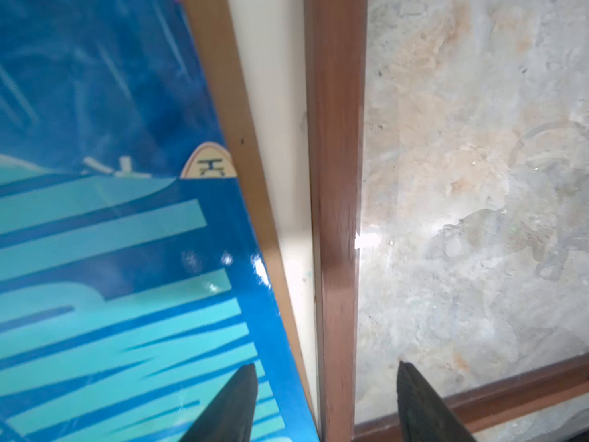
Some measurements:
fingers to the brown backing board near (238, 134) how far
Answer in cm. Number only. Answer: 8.6
